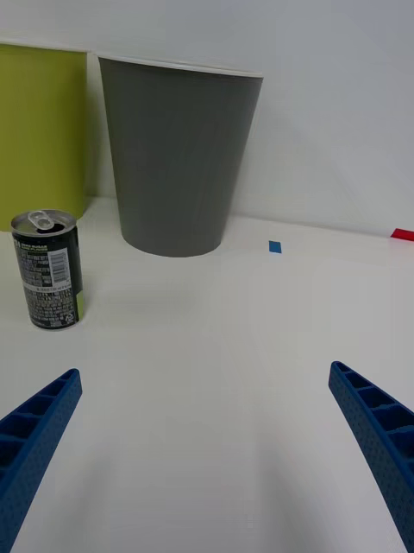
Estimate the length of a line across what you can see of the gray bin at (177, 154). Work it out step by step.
Real size: about 22.5 cm
Edge pixels: (160, 254), (181, 66)
Size in the image = sqrt((181 - 160)^2 + (254 - 66)^2) = 189 px
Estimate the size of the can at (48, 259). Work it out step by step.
Real size: about 10.9 cm
Edge pixels: (41, 210), (60, 327)
Size in the image = sqrt((60 - 41)^2 + (327 - 210)^2) = 119 px
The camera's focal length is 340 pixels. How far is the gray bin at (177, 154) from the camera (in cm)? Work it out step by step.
Depth = focal length * real size / size in the image = 340 * 22.5 / 189 = 40.5 cm
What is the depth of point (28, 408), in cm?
11.8
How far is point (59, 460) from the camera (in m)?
0.223
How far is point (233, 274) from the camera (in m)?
0.449
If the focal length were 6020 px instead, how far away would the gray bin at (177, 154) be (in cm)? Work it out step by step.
Depth = focal length * real size / size in the image = 6020 * 22.5 / 189 = 716.7 cm
